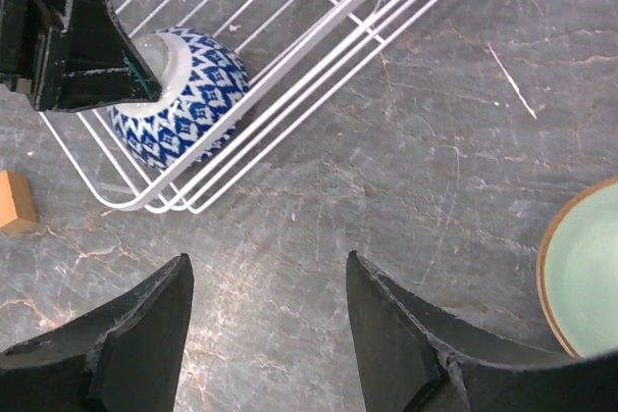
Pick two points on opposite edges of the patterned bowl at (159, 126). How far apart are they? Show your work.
True span ≈ 10.0 cm
Edges: (119, 136), (215, 40)
Span in the image = √((215 − 119)² + (136 − 40)²) = 136 px
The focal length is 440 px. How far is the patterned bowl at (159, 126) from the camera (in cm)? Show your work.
Depth = focal length × true span ÷ span in the image = 440 × 10.0 ÷ 136 = 32.4 cm
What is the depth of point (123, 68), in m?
0.264
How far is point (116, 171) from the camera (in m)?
0.390
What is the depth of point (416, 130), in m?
0.330
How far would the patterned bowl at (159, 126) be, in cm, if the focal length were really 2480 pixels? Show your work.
Depth = focal length × true span ÷ span in the image = 2480 × 10.0 ÷ 136 = 182.4 cm
